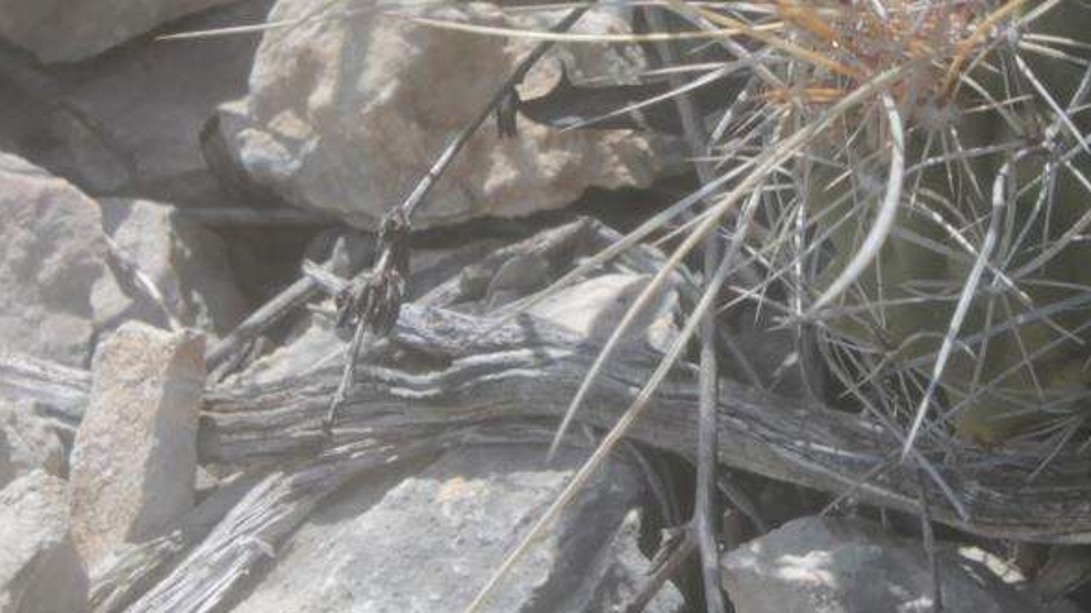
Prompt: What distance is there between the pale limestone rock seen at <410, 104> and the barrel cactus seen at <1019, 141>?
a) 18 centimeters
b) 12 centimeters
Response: a

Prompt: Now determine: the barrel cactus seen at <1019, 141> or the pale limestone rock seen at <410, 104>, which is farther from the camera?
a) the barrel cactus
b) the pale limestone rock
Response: b

